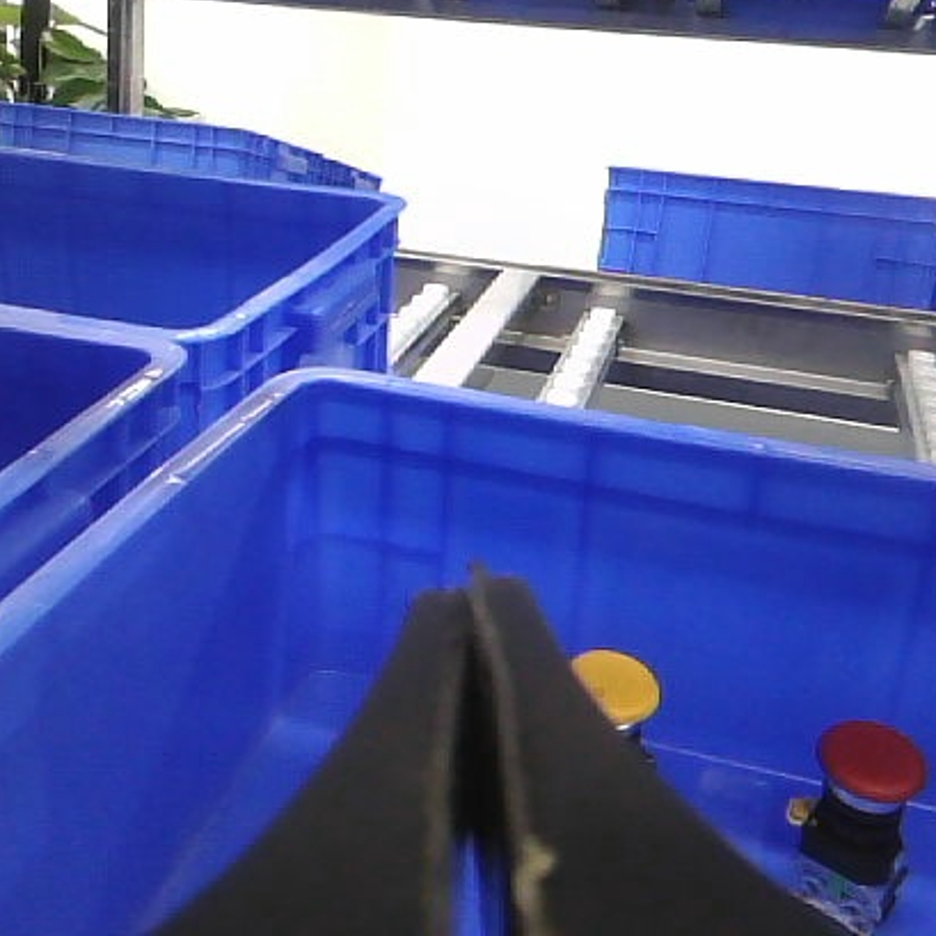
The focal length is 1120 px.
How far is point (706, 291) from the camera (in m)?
1.086
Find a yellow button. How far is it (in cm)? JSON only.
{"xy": [616, 678], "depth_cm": 43.5}
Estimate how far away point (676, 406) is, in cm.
106.9
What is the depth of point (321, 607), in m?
0.525
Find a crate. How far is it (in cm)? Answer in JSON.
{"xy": [804, 239], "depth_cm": 125.4}
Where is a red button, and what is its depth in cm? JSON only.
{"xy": [875, 763], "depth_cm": 40.4}
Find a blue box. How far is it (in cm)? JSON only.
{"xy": [56, 781], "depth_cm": 34.1}
